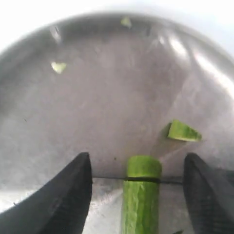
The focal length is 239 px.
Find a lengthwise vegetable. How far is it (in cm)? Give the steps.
Pixel: (141, 200)
Endpoints: (123, 194), (158, 195)
Apparent size = sqrt((158 - 123)^2 + (195 - 194)^2) = 35 px
Real size: about 2.4 cm
Depth = focal length * real size / apparent size = 239 * 2.4 / 35 = 16.4 cm
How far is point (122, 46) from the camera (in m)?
0.197
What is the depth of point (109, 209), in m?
0.177
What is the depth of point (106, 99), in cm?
19.3
